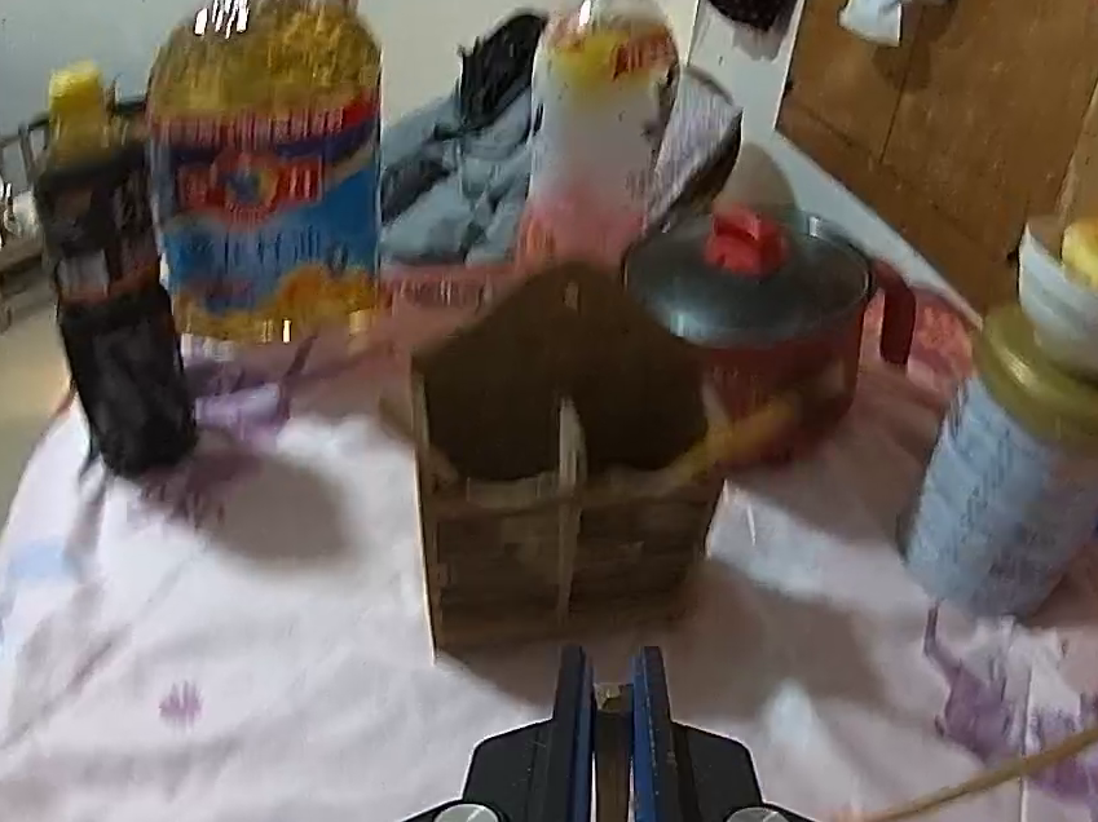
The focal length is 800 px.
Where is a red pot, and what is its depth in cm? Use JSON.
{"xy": [770, 288], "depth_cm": 48.3}
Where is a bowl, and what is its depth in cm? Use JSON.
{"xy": [1093, 330], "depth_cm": 37.1}
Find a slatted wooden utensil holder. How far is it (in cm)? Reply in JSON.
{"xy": [554, 411], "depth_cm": 39.2}
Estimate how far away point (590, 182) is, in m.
0.551
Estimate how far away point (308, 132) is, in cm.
44.9
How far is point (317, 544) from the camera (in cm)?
46.2
